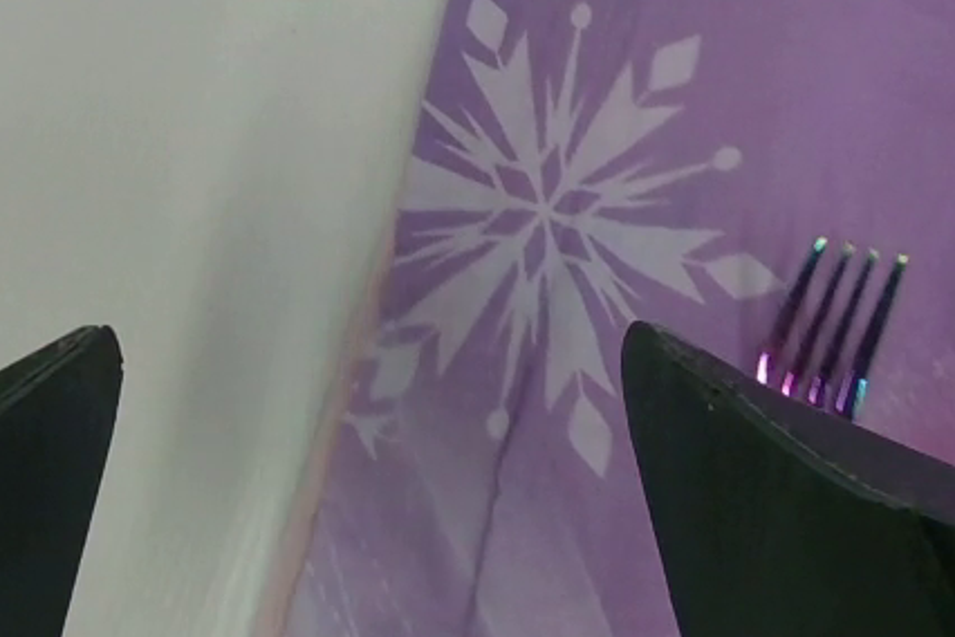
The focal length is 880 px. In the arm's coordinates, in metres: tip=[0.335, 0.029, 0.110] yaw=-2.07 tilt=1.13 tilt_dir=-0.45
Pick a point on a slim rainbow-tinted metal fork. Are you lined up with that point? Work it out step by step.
Slim rainbow-tinted metal fork: at (826, 371)
Where the gripper would land if lowered straight down: (405, 392)
Offset right in the picture ≈ 0.107 m
Offset up in the picture ≈ 0.004 m
Picture right, in the arm's axes = (cos(yaw), sin(yaw)) = (cos(-2.07), sin(-2.07)) = (-0.479, -0.878)
Picture up, in the arm's axes = (-sin(yaw), cos(yaw)) = (0.878, -0.479)
Move = offset right × picture right + offset up × picture up = 0.107 × (-0.479, -0.878) + 0.004 × (0.878, -0.479) = (-0.048, -0.096) m
Target = tip + move = (0.335, 0.029) + (-0.048, -0.096) = (0.287, -0.067) m
Length of the move = √((-0.048)² + (-0.096)²) = 0.107 m
Lined up (within 0.02 m)? 0.107 ≥ 0.02, so no
